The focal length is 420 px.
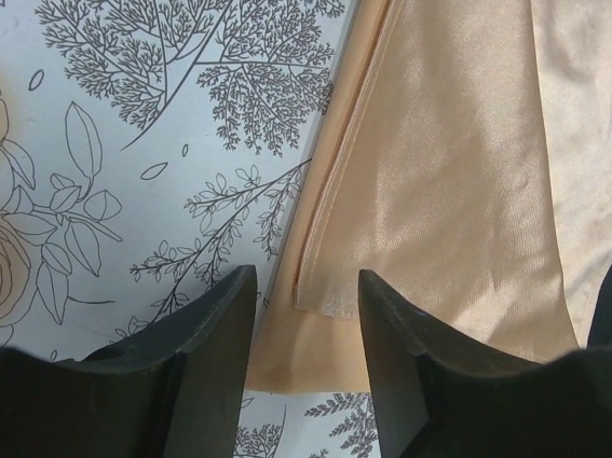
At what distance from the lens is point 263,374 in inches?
6.42

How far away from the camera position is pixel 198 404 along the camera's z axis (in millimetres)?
79

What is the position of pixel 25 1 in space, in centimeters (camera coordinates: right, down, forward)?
(-6.9, -5.6, 10.4)

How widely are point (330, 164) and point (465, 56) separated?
8.0 centimetres

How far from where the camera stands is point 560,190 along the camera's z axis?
241mm

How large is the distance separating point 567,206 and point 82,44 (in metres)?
0.26

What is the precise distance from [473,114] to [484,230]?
0.185ft

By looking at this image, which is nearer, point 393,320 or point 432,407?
point 432,407

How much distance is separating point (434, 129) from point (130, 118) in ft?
0.39

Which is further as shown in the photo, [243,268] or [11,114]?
[243,268]

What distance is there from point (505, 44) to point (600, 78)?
3.47 inches

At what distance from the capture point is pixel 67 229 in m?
0.12

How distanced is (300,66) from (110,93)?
0.201 feet

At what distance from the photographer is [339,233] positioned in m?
0.16

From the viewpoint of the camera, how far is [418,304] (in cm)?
20.0

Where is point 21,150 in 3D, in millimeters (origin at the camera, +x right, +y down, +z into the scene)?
(-75, -21, 110)

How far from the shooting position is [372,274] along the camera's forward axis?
137mm

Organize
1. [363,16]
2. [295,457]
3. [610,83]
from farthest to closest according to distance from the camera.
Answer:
[610,83]
[295,457]
[363,16]

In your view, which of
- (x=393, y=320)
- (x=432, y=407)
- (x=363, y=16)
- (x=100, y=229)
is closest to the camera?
(x=432, y=407)

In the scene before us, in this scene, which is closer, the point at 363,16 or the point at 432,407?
the point at 432,407

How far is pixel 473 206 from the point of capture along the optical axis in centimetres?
19.9

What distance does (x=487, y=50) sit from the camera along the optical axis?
0.18 m

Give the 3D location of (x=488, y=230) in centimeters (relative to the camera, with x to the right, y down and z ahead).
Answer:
(9.0, 0.1, 20.8)
